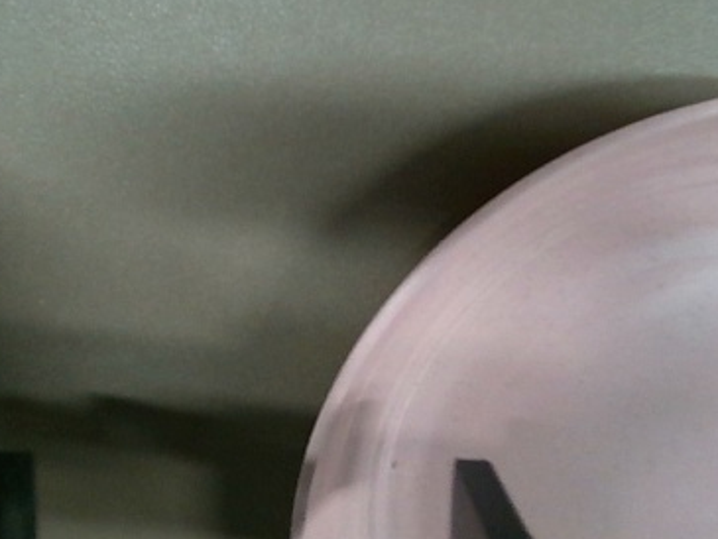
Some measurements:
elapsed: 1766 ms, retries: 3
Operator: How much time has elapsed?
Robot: The elapsed time is 1766 ms.
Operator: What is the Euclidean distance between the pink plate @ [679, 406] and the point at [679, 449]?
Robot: Between the pink plate @ [679, 406] and the point at [679, 449], the distance is 1.1 cm.
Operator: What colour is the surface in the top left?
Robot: Greyish green
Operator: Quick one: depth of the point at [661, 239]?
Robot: From the lens, the point at [661, 239] is about 17.3 cm away.
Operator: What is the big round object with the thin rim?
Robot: A plate or shallow dish
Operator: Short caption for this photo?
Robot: Round dish on a plain surface
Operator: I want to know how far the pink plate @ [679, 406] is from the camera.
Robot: Measured from the camera, the pink plate @ [679, 406] is 18.4 cm away.
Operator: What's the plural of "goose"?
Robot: Geese
